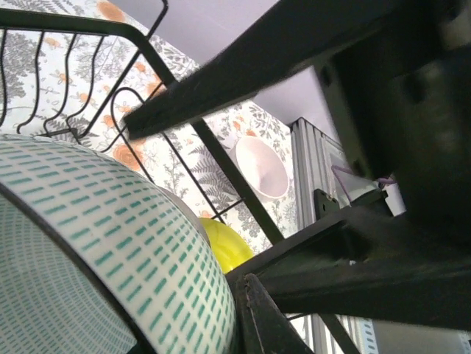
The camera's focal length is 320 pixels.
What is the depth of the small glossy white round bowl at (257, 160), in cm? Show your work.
True size ≈ 11.3 cm
Edges: (242, 138), (281, 197)
Apparent size = √((281 − 242)² + (197 − 138)²) = 71 px
Distance from the camera = focal length × true size ÷ apparent size = 320 × 11.3 ÷ 71 = 50.9 cm
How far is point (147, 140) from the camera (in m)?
0.45
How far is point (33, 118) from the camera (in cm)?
35.8
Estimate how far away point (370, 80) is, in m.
0.10
